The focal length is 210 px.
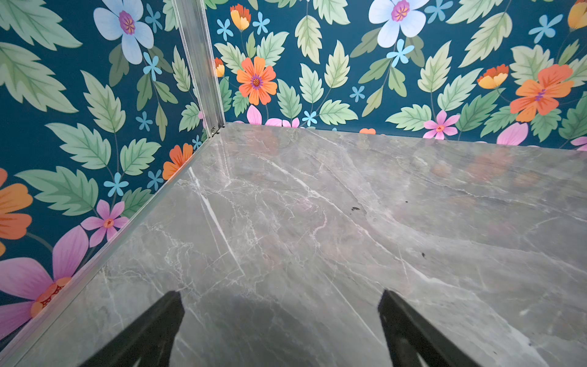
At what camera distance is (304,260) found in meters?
0.211

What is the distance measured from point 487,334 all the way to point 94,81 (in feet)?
1.513

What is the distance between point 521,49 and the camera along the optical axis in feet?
0.973

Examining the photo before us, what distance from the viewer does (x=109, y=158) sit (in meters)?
0.274

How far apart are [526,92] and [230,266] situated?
496 mm

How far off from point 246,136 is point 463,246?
36.7cm

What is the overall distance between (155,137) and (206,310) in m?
0.279

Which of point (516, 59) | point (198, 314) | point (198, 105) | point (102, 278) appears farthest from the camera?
point (198, 105)

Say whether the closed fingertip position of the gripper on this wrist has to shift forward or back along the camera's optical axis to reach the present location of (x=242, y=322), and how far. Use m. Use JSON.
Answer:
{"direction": "forward", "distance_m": 0.076}

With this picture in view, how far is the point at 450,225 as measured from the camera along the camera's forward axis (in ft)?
0.789

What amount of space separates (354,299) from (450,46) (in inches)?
14.84

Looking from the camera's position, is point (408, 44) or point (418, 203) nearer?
point (418, 203)

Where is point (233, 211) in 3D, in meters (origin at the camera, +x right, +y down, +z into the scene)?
(-0.067, 0.032, 0.263)

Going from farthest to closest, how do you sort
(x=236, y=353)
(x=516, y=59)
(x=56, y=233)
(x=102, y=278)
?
(x=516, y=59), (x=56, y=233), (x=102, y=278), (x=236, y=353)

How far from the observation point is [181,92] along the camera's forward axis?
38.4cm

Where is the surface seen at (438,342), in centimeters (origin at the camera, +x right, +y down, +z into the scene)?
(4.8, 4.6, 6.4)

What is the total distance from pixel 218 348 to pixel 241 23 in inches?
17.56

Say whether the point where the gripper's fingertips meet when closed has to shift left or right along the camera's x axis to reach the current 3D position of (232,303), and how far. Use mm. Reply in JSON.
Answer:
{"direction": "left", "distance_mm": 47}

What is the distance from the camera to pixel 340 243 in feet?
0.736

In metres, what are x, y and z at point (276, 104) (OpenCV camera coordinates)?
(-0.019, -0.159, 0.436)

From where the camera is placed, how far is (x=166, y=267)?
208 millimetres

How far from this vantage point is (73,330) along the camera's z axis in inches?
6.61

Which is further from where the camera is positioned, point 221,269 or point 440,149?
point 440,149

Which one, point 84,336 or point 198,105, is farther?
point 198,105

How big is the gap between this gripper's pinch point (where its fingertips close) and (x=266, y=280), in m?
0.109

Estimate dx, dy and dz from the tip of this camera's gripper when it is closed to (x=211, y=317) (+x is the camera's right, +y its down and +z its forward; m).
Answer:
(-0.063, 0.055, 0.078)

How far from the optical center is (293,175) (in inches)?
12.40
